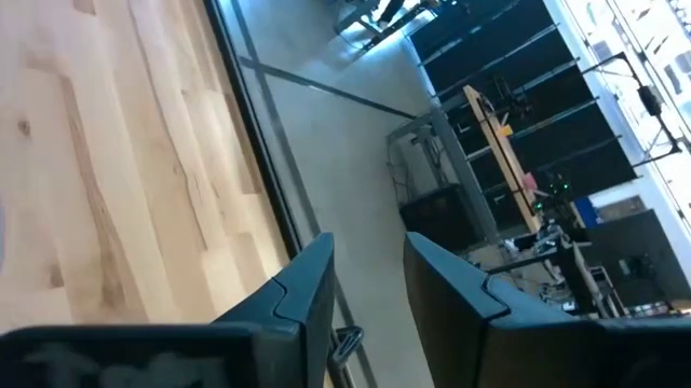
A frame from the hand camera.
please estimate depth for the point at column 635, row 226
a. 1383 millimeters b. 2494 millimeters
b
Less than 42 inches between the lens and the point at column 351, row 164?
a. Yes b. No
b
